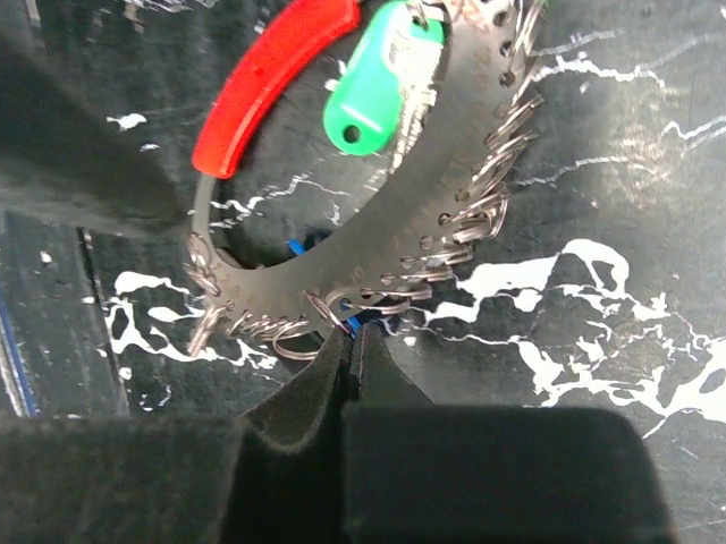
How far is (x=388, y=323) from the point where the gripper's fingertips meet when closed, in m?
0.030

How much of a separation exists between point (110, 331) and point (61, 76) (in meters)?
0.110

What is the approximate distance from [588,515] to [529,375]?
142 millimetres

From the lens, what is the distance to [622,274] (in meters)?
0.145

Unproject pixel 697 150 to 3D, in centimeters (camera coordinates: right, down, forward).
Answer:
(9.1, -3.3, 13.0)

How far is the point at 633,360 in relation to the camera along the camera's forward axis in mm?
149

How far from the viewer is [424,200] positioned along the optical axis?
148 millimetres

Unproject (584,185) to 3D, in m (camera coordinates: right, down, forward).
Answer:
(0.065, -0.026, 0.142)

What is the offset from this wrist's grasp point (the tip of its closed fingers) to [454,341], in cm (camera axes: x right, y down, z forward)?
(3.4, 0.5, 2.0)

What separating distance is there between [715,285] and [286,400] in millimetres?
126

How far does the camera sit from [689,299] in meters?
0.140

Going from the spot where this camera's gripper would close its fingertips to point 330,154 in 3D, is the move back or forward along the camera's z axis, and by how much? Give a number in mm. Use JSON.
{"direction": "forward", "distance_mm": 19}

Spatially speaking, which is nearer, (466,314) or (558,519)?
(558,519)

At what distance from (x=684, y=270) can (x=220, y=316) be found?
160 mm

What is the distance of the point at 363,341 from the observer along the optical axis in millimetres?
123

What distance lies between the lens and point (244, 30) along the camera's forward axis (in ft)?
0.554

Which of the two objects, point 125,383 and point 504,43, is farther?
point 125,383

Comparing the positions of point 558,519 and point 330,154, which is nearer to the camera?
point 558,519

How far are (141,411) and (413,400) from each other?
0.196 metres

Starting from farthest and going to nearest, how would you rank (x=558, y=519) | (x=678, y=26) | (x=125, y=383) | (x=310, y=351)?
(x=125, y=383)
(x=310, y=351)
(x=678, y=26)
(x=558, y=519)

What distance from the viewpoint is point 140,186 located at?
3.77 inches

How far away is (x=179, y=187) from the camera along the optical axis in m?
0.195

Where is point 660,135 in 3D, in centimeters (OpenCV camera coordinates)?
(8.2, -3.8, 13.2)

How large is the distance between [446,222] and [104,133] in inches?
3.60

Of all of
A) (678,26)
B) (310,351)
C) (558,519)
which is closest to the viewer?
(558,519)

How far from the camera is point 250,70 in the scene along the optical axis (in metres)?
0.164

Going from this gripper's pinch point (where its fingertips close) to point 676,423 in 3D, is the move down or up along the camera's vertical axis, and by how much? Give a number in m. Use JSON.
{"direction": "down", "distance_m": 0.029}
